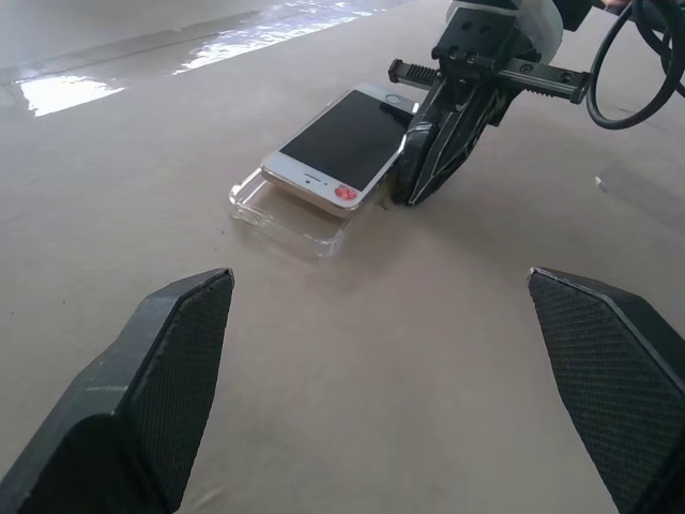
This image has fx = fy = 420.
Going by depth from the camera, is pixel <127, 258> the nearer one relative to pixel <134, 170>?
yes

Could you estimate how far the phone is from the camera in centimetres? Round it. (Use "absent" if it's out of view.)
22cm

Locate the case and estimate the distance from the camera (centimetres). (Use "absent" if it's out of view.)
<280, 210>, 20cm

